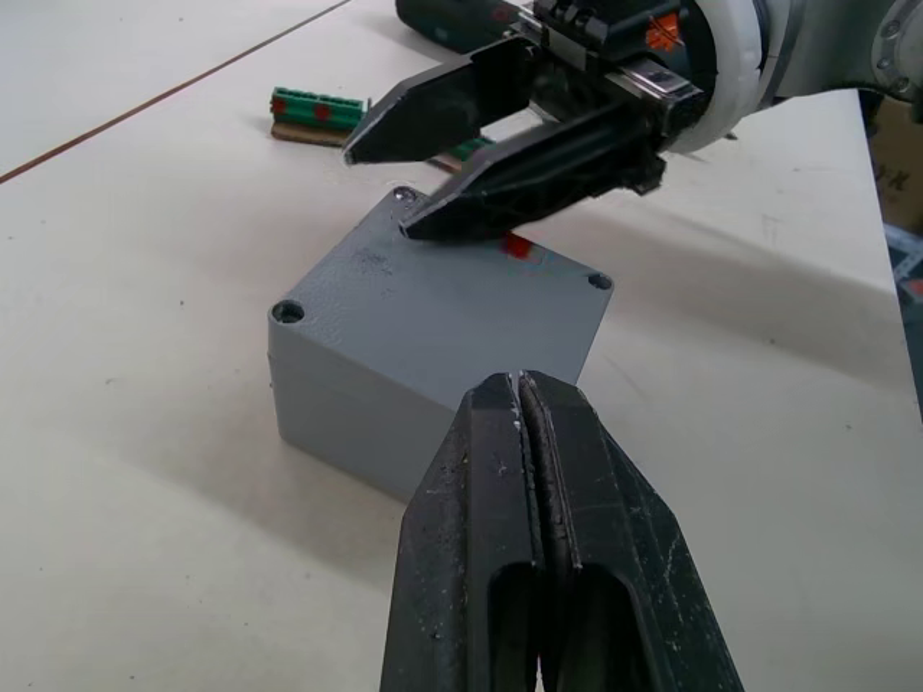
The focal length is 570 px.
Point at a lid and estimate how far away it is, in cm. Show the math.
Position in the image: (434, 297)
Edges: (329, 253), (582, 365)
Apparent span = √((582 − 329)² + (365 − 253)²) = 277 px
Real span ≈ 7.1 cm
Distance = focal length × real span / apparent span = 570 × 7.1 / 277 = 14.6 cm
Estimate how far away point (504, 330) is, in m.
0.142
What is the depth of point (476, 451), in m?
0.070
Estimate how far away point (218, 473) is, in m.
0.167
